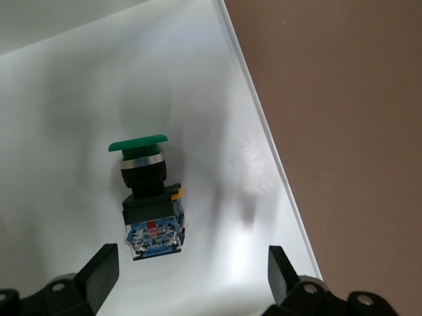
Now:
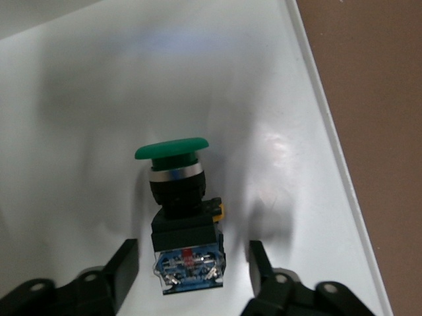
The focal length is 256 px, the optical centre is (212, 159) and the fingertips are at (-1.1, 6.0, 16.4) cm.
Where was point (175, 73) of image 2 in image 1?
[143, 83]
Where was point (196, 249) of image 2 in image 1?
[159, 222]
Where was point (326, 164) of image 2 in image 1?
[264, 155]
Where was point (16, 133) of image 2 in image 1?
[12, 133]
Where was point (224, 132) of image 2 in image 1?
[182, 130]
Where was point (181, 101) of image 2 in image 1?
[147, 105]
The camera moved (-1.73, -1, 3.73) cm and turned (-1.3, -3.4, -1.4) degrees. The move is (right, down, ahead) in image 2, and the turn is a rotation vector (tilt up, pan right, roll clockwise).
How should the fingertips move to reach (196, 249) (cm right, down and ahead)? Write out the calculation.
In image 1: (159, 222)
Lens distortion: small
Corrected for the turn = (159, 222) rotated by (1.3, 3.4, 1.4) degrees = (173, 214)
Parallax in y = 214 − 249 = -35 px
Pixels from centre = 214 − 159 = 55 px
Depth = (focal length × move down − pixels from centre × move ahead) / parallax = (256 × (-1) − 55 × 3.73) / (-35) = (-256 − 205.15) / (-35) = -461.15 / (-35) = 13.2 cm
Right of the camera = (x − centre x) × depth / focal length = (196 − 212) × 13.2 / 256 = -0.8 cm
Down from the camera = (y − centre y) × depth / focal length = (249 − 159) × 13.2 / 256 = 4.6 cm
Offset = (right, down, depth) − fingertips = (-0.8, 4.6, 13.2) − (-1.1, 6.0, 16.4) = (0.3, -1.4, -3.2) cm
Is that point where the fingertips would close? maybe
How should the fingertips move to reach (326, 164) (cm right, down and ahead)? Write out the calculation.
In image 1: (264, 155)
Lens distortion: small
Corrected for the turn = (264, 155) rotated by (1.3, 3.4, 1.4) degrees = (280, 151)
Parallax in x = 280 − 326 = -46 px
Pixels from centre = 280 − 212 = 68 px
Depth = (focal length × move right − pixels from centre × move ahead) / parallax = (256 × (-1.73) − 68 × 3.73) / (-46) = (-442.88 − 253.64) / (-46) = -696.52 / (-46) = 15.1 cm
Right of the camera = (x − centre x) × depth / focal length = (326 − 212) × 15.1 / 256 = 6.7 cm
Down from the camera = (y − centre y) × depth / focal length = (164 − 159) × 15.1 / 256 = 0.3 cm
Offset = (right, down, depth) − fingertips = (6.7, 0.3, 15.1) − (-1.1, 6.0, 16.4) = (7.8, -5.7, -1.3) cm
Is that point where the fingertips would close? no
